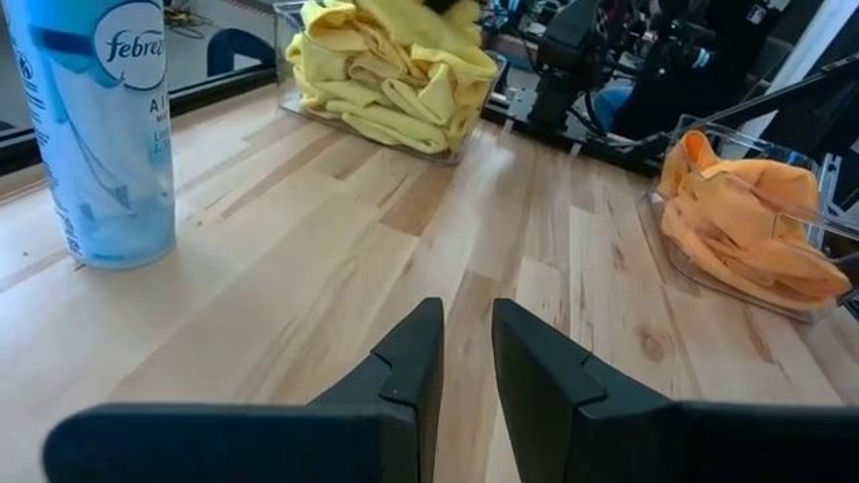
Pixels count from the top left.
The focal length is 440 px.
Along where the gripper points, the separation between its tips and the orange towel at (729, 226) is 29.7 centimeters.
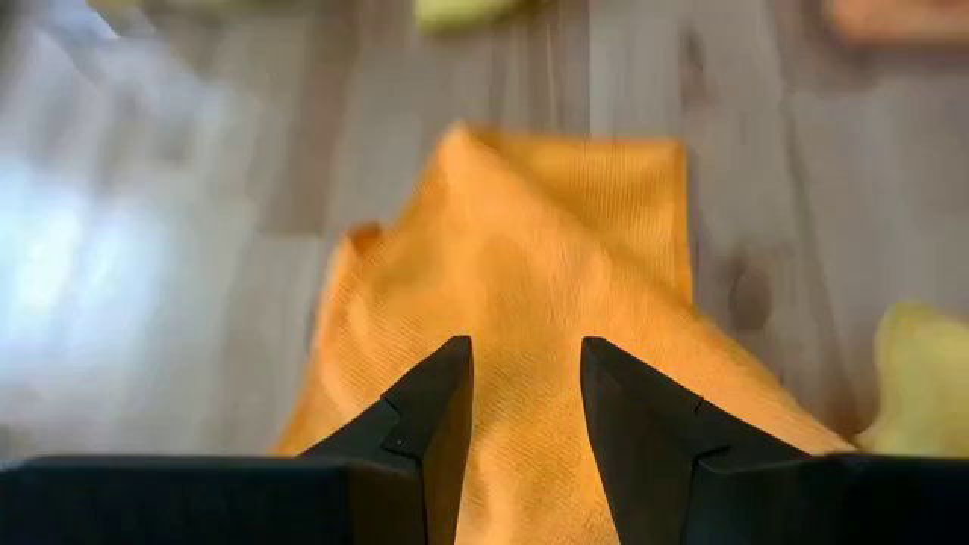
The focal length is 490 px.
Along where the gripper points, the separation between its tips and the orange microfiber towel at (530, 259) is 9.4 centimeters.
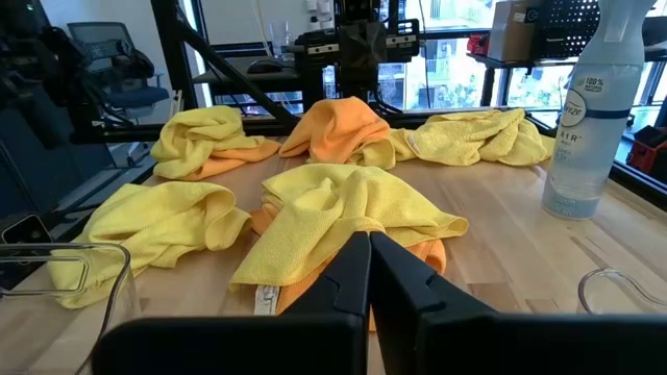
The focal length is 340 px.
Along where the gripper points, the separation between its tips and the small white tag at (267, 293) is 15.5 centimeters.
